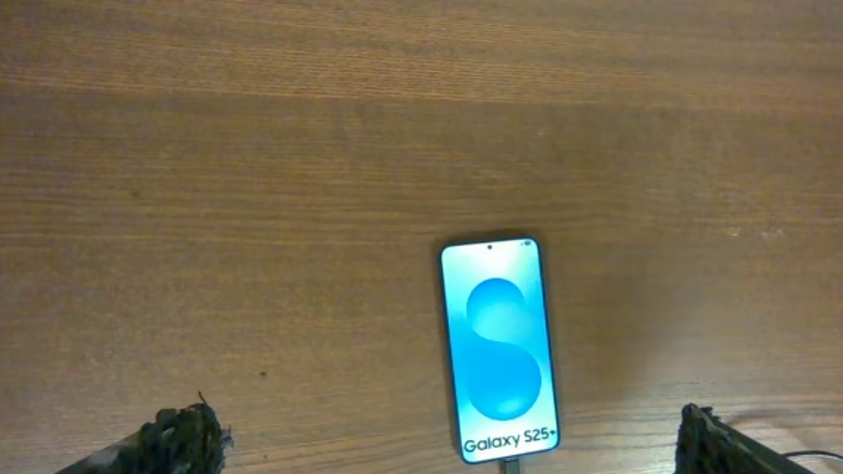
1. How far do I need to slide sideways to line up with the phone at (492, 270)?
right by 0.025 m
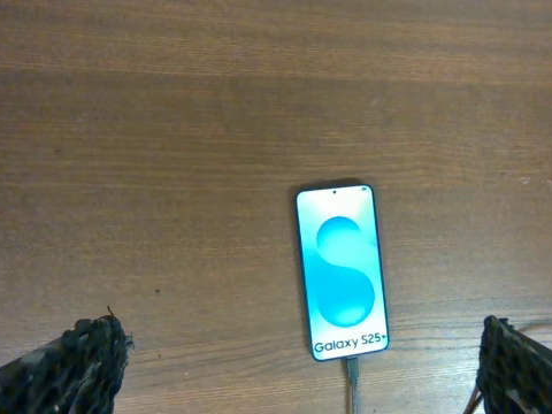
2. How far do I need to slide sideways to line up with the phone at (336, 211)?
right by 0.025 m
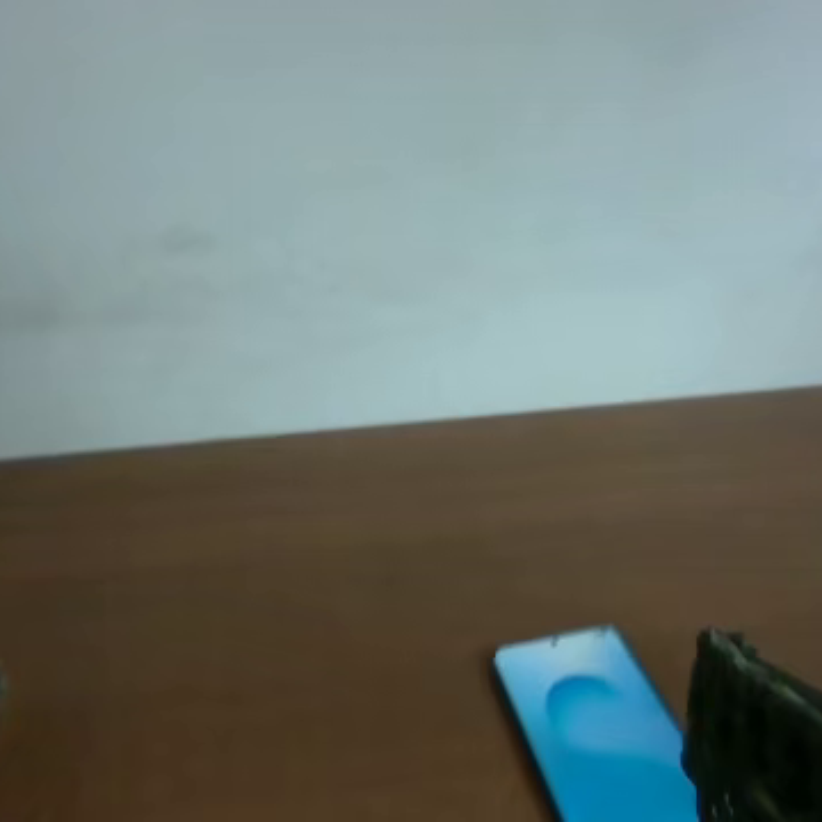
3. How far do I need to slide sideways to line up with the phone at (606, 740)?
right by 0.126 m
